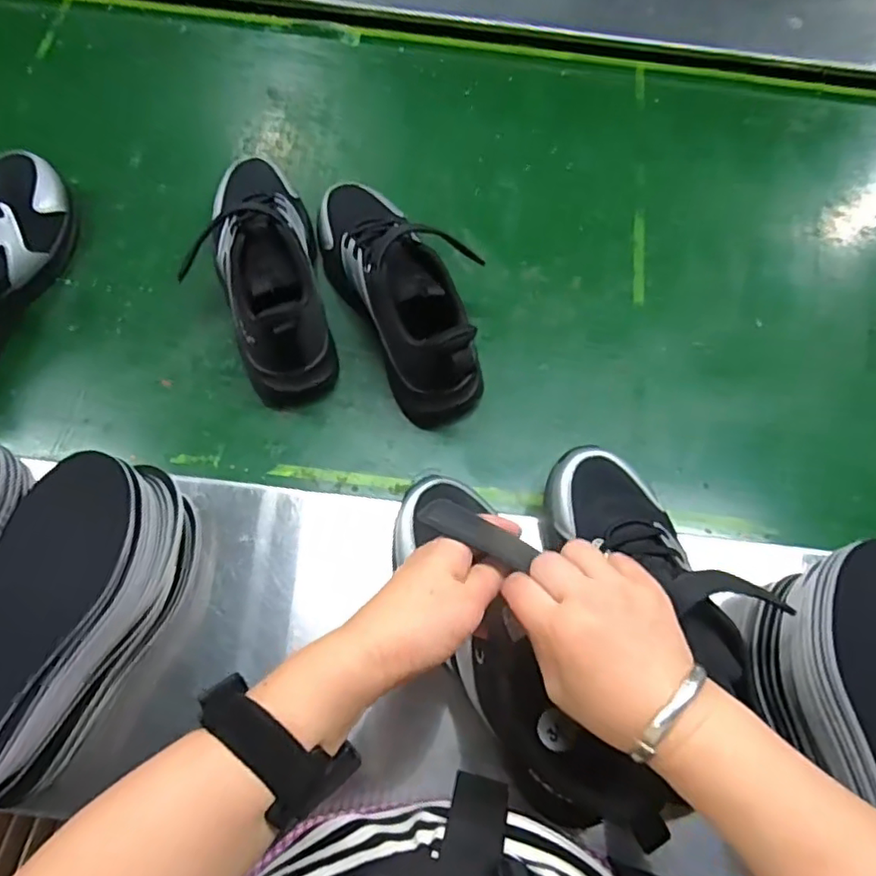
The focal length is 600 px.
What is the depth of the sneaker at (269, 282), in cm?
52.1
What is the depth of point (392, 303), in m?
0.483
